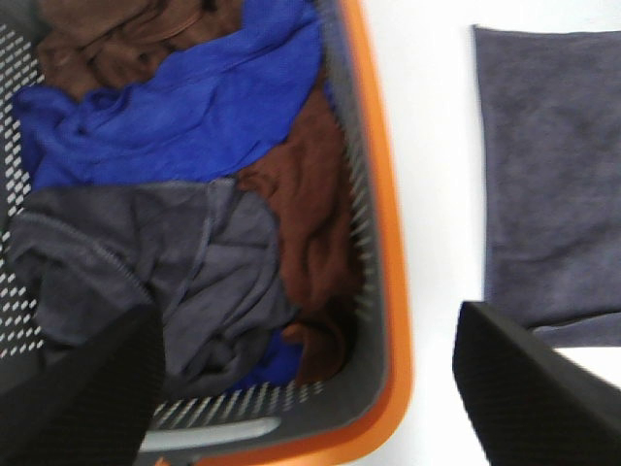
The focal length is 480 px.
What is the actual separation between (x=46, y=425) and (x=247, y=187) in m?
0.342

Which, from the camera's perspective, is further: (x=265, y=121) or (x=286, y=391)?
(x=265, y=121)

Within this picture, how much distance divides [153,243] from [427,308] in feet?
0.780

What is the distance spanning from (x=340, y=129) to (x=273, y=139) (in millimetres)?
62

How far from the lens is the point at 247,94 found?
39.0 cm

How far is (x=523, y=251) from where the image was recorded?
0.423 meters

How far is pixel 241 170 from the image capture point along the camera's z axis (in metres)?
0.411

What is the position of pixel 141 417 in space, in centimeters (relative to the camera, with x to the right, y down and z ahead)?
(-3.6, 4.5, 10.5)

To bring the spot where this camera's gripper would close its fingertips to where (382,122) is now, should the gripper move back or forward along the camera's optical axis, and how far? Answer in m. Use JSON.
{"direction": "forward", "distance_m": 0.123}

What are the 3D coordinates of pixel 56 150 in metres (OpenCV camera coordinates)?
(-0.194, -0.047, 0.372)

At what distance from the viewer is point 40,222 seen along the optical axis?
34.4 cm

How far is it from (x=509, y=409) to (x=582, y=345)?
14.94 inches

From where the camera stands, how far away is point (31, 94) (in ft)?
1.218

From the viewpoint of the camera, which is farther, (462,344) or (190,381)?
(190,381)

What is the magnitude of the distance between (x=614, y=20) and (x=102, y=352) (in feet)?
1.745

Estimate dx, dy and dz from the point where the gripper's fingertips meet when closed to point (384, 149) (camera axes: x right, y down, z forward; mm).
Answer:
(38, -63, 120)

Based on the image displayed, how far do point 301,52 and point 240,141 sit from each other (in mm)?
86

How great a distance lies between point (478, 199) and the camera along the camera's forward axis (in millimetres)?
433

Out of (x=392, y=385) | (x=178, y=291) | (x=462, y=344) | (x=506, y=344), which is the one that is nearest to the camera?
(x=506, y=344)

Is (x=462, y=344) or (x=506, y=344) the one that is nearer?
(x=506, y=344)

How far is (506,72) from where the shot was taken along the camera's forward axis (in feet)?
1.466

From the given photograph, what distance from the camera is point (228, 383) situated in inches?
13.17

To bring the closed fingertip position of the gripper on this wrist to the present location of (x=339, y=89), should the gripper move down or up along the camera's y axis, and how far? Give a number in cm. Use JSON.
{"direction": "up", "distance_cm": 11.8}

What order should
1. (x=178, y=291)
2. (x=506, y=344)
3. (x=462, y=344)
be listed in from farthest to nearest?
(x=178, y=291) → (x=462, y=344) → (x=506, y=344)

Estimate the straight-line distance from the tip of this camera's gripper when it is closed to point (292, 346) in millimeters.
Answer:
243

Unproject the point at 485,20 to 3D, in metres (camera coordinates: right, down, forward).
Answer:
(0.167, -0.181, 0.457)

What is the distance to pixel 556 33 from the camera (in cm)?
45.4
